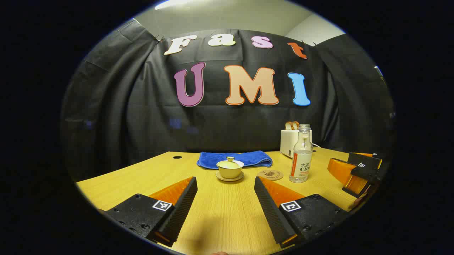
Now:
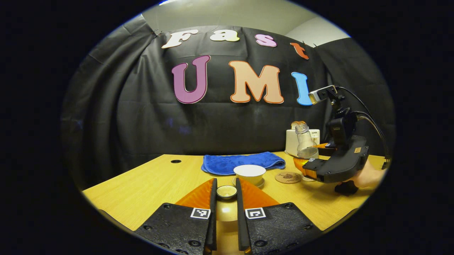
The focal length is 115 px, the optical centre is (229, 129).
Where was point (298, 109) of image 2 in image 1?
[294, 110]
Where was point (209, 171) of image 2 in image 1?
[202, 166]
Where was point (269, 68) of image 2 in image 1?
[264, 70]
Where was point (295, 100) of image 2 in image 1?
[291, 100]
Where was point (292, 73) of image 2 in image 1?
[288, 74]
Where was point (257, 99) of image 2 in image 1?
[251, 101]
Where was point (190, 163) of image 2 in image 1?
[189, 158]
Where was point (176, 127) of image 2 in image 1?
[179, 128]
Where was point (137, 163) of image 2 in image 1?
[144, 159]
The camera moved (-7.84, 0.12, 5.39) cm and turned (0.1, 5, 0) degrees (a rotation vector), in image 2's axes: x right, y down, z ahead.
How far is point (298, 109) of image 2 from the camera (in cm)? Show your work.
In image 1: (294, 110)
Lens distortion: too large to triangulate
Depth ≈ 62.9 cm
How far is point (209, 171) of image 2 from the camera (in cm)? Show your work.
In image 1: (202, 166)
Lens distortion: too large to triangulate
Depth ≈ 35.9 cm
